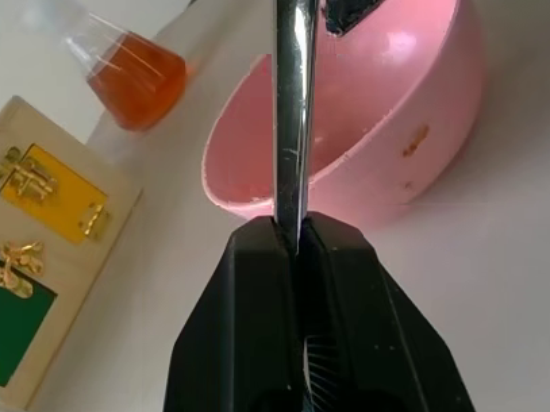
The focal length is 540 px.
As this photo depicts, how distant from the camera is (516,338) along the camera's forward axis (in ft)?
0.52

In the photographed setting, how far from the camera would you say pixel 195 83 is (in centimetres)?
52.4

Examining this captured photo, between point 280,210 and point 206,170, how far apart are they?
153mm

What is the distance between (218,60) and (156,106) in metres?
0.08

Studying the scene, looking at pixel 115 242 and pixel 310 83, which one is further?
pixel 115 242

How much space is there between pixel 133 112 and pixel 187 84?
6.3 cm

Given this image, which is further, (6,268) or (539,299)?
(6,268)

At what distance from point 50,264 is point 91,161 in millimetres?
90

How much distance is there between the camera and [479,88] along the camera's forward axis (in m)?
0.20

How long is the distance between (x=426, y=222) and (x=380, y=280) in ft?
0.45

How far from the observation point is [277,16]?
0.08 m

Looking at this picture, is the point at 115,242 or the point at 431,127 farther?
the point at 115,242

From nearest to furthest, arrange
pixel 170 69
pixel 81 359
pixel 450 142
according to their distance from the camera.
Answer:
1. pixel 450 142
2. pixel 81 359
3. pixel 170 69

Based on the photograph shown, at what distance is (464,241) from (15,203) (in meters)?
0.30

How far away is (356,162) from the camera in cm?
17.7

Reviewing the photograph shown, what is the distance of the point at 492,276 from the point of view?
0.569ft

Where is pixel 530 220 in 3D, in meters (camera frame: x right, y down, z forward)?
(0.081, 0.005, 0.175)

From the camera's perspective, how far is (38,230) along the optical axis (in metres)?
0.37

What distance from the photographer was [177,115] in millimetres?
501

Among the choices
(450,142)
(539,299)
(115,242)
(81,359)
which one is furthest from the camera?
(115,242)

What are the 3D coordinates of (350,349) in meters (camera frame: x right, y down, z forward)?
(0.009, 0.017, 0.065)

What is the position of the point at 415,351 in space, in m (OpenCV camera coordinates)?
(0.017, 0.018, 0.066)

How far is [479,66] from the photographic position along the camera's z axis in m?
0.19
